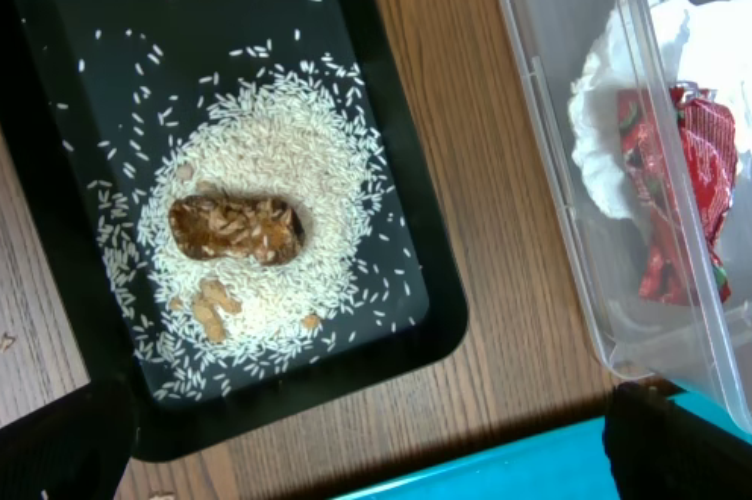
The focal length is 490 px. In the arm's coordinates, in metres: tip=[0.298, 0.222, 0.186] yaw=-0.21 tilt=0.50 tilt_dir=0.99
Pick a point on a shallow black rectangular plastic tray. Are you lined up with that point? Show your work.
Shallow black rectangular plastic tray: pixel (402, 137)
Spot straight below the gripper: (304, 289)
Error right in the image ≈ 0.051 m
Error up in the image ≈ 0.086 m
Image right, in the arm's axes = (cos(yaw), sin(yaw)) = (cos(-0.21), sin(-0.21)) = (0.978, -0.208)
Image up, in the arm's axes = (-sin(yaw), cos(yaw)) = (0.208, 0.978)
Move = error right · image right + error up · image up = 0.051 · (0.978, -0.208) + 0.086 · (0.208, 0.978) = (0.068, 0.073) m
New position = tip + move = (0.298, 0.222) + (0.068, 0.073) = (0.366, 0.295) m
Distance to move = √(0.068² + 0.073²) = 0.100 m
Lined up (within 0.02 m)? 0.100 ≥ 0.02, so no
